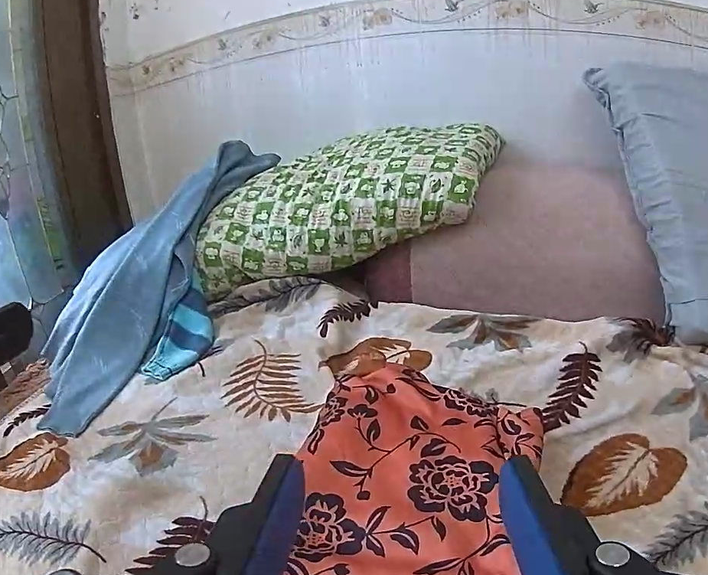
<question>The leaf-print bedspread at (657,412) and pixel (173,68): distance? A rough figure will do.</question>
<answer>140 centimetres</answer>
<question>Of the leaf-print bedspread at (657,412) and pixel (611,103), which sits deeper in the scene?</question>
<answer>Pixel (611,103)</answer>
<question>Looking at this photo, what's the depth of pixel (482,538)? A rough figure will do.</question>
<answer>32 centimetres</answer>
